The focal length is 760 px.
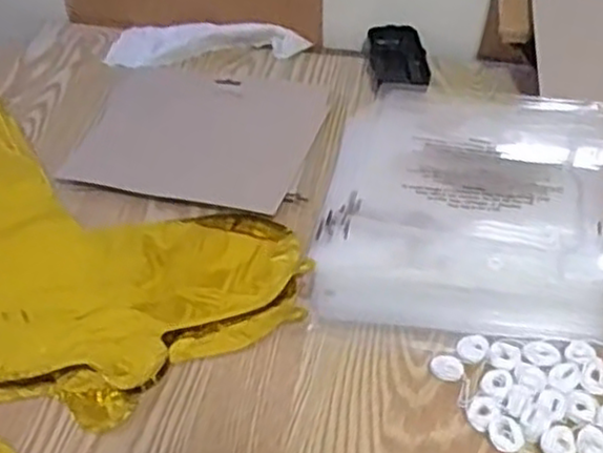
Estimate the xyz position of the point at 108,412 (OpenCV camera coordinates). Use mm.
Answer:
(-118, 115, 471)

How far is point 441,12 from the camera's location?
794mm

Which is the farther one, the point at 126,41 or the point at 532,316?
the point at 126,41

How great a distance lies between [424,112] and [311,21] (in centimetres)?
18.9

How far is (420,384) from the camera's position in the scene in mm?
481

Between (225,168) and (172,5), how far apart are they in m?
0.29

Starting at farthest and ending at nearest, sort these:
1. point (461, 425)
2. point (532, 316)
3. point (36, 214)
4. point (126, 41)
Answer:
point (126, 41) → point (36, 214) → point (532, 316) → point (461, 425)

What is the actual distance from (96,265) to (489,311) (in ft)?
0.95

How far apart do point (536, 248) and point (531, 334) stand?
0.252ft

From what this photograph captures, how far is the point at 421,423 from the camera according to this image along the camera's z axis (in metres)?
0.46

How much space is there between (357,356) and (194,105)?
0.33 meters

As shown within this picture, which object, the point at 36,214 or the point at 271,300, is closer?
the point at 271,300

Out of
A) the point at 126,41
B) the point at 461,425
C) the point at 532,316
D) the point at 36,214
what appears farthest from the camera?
the point at 126,41

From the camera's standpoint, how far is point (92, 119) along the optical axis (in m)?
0.72

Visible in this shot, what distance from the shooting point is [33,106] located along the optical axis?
74.3 centimetres

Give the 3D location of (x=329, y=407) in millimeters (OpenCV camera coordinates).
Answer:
(18, 113, 470)

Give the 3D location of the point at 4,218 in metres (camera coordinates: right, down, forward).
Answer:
(-0.235, -0.006, 0.616)

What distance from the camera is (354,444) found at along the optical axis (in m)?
0.45

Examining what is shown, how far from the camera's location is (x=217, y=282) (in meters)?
0.55

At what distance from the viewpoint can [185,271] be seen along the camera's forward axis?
1.833ft

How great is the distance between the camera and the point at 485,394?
46.2cm

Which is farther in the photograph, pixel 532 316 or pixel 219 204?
pixel 219 204

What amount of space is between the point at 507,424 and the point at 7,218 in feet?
1.36
